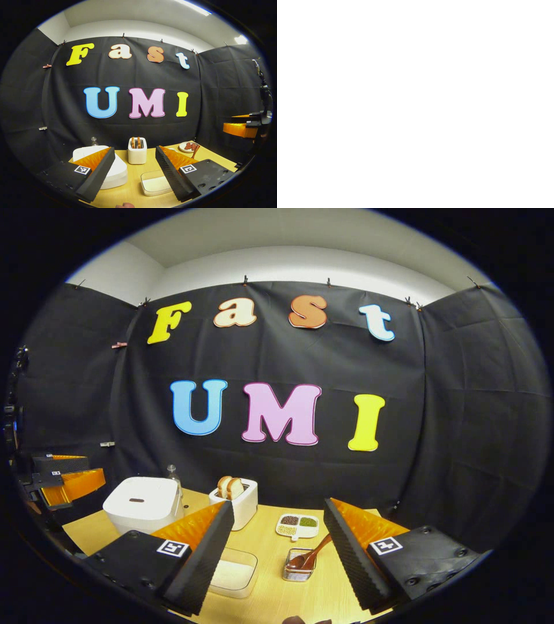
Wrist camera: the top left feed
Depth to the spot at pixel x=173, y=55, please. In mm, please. 915 mm
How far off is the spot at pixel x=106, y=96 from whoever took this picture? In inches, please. 30.2 in
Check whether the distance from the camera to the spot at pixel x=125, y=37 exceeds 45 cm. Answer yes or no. yes
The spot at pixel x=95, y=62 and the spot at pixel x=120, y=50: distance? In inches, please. 11.3 in
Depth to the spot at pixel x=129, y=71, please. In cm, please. 80.9 cm
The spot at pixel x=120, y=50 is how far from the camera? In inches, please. 30.6 in
